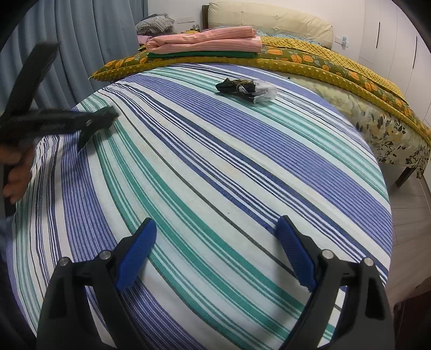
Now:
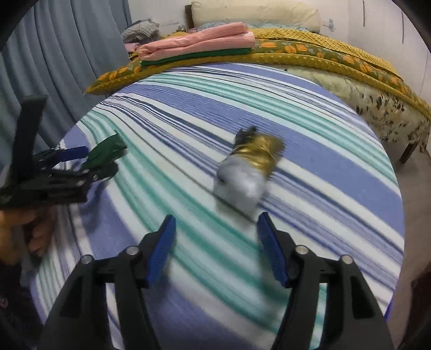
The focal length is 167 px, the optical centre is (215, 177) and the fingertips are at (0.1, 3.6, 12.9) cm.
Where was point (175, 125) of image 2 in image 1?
[166, 116]
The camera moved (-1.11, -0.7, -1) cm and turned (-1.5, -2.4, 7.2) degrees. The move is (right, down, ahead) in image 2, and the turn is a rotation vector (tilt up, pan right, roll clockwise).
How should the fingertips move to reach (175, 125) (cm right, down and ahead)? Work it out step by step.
Match in image 1: (166, 116)
Lens distortion: small
Corrected for the turn = (166, 116) rotated by (1.5, 2.4, -7.2) degrees = (166, 118)
Shift in x = 166 - 175 = -9 px, too small to triangulate
Depth by eye ≈ 21.8 cm
Right of the camera ≈ -5.5 cm
Down from the camera ≈ -7.3 cm
From the fingertips = (right, down, depth) - fingertips = (-5.5, -7.3, 21.8) - (0.1, 3.6, 12.9) = (-5.6, -10.9, 8.9) cm
Between the fingers? no
